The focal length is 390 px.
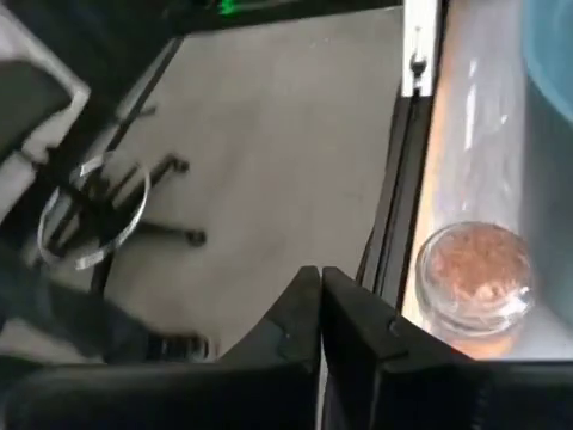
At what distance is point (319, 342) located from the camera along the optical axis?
0.07 m

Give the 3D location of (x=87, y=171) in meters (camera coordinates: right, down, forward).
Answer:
(-0.808, -0.176, 1.569)

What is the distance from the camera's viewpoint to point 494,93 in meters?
0.24

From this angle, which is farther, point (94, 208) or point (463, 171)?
point (94, 208)

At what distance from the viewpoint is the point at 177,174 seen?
153.2 cm

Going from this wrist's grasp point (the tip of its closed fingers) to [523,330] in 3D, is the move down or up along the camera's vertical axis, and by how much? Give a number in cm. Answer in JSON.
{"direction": "down", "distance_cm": 3.2}

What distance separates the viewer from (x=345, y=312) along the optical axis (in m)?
0.08

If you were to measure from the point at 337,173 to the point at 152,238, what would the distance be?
0.69m

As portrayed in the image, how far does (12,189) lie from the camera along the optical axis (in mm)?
1439

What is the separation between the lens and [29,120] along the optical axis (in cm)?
89.7

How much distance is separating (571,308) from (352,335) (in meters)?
0.14

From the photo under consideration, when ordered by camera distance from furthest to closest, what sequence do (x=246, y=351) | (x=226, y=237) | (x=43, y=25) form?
(x=43, y=25), (x=226, y=237), (x=246, y=351)

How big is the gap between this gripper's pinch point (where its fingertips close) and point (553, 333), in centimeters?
12.4

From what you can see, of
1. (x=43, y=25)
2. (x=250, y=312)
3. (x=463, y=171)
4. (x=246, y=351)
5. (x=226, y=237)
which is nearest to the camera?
(x=246, y=351)

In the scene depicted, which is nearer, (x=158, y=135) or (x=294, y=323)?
(x=294, y=323)

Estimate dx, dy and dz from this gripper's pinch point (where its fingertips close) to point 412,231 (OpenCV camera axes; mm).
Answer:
(60, -10, 108)

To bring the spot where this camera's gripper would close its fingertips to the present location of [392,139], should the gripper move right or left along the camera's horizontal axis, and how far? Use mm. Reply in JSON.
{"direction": "right", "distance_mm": 60}

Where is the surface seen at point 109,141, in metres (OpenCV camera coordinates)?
(-0.824, -0.340, 1.796)

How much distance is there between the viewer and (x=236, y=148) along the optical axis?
150.5 cm

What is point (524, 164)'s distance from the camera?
205mm

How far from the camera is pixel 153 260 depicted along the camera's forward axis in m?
1.33

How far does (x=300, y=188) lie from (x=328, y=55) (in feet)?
2.26

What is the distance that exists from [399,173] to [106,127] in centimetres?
188.9

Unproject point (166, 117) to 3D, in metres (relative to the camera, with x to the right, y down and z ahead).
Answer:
(-0.550, -0.444, 1.777)

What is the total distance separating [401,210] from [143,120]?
71.38 inches

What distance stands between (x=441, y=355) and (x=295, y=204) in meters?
1.21

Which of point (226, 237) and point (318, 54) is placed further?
point (318, 54)
